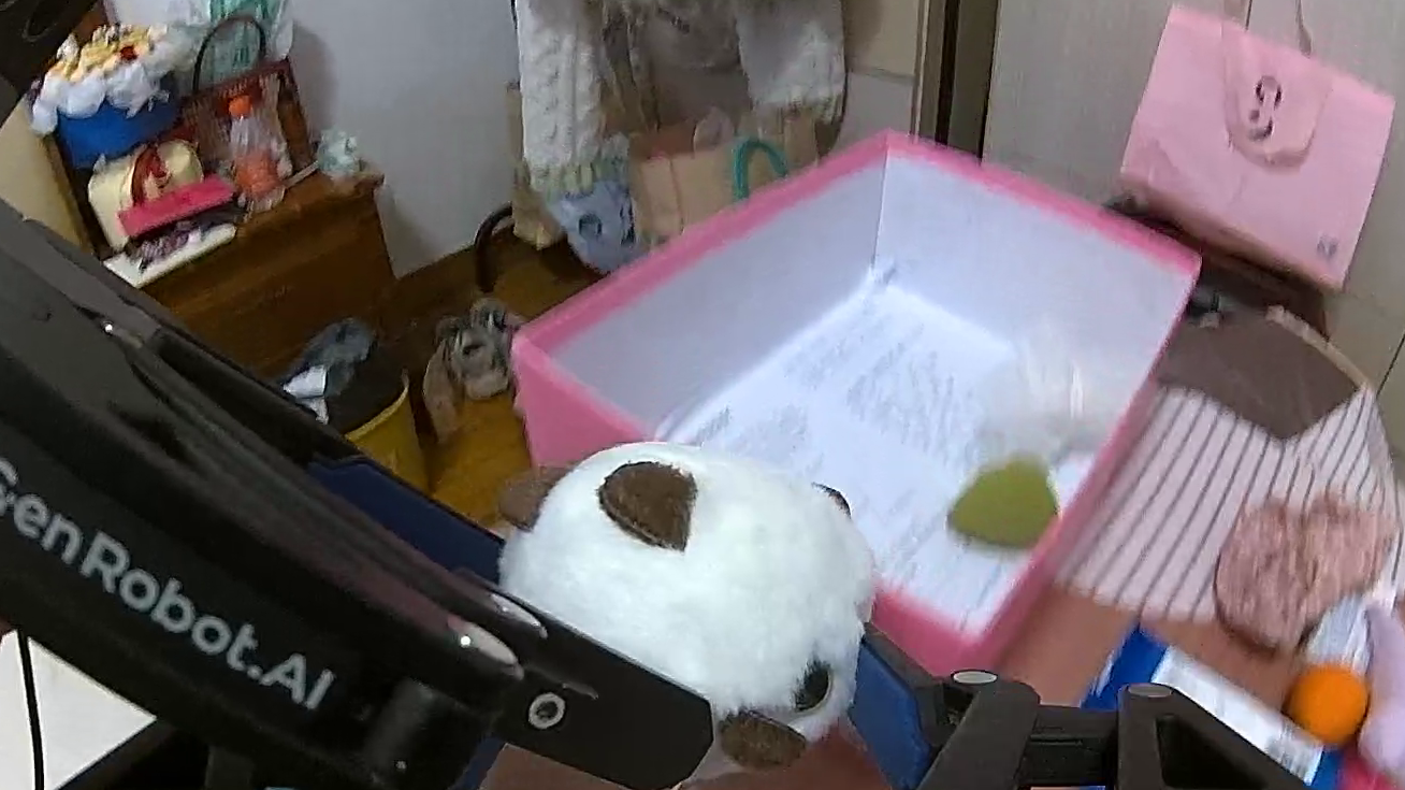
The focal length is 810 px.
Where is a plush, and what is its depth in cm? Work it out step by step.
Pixel: (700, 563)
Endpoints: (572, 468), (855, 681)
Apparent size = sqrt((855 - 572)^2 + (681 - 468)^2) = 354 px
True size ≈ 6.0 cm
Depth = focal length * true size / apparent size = 810 * 6.0 / 354 = 13.7 cm
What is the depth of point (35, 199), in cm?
87.7
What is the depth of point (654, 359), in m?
0.379
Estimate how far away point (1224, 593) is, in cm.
31.9
